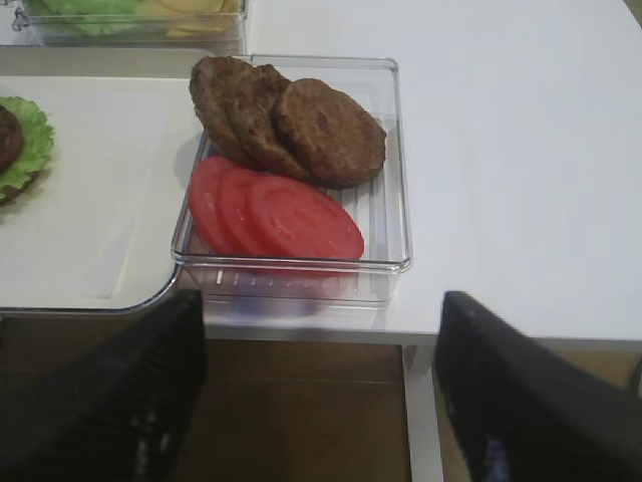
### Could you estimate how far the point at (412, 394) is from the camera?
1021 mm

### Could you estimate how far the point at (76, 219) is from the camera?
355 mm

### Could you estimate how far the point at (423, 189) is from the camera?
373 mm

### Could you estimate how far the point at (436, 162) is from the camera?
389 mm

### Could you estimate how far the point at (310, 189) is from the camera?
332 mm

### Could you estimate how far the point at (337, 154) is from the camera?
334 mm

